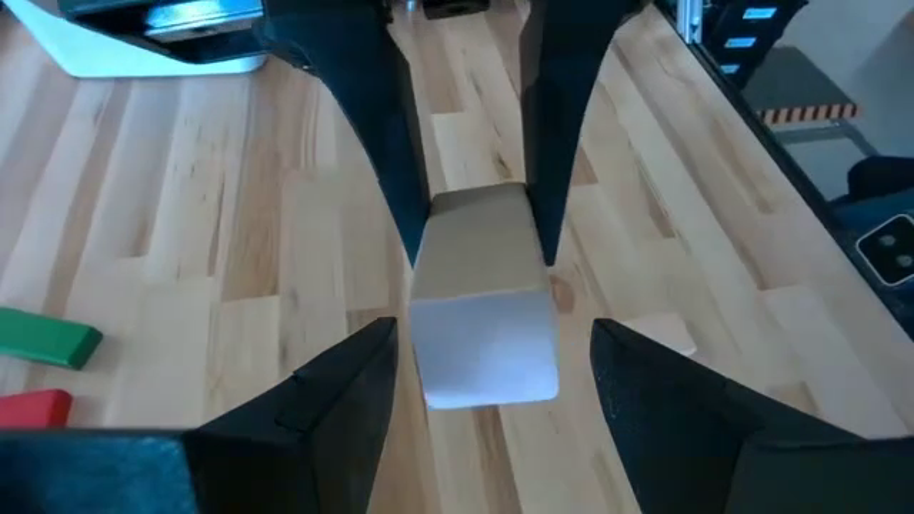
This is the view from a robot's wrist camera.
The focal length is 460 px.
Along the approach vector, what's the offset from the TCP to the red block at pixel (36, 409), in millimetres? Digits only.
112
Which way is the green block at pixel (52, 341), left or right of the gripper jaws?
left
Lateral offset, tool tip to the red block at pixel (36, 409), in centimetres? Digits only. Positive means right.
-24.4
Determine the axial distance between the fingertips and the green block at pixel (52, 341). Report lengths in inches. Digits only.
5.7
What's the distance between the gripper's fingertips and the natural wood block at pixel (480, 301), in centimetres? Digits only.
2.3
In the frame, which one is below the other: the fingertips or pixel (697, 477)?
pixel (697, 477)
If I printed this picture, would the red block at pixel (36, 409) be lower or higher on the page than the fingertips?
lower
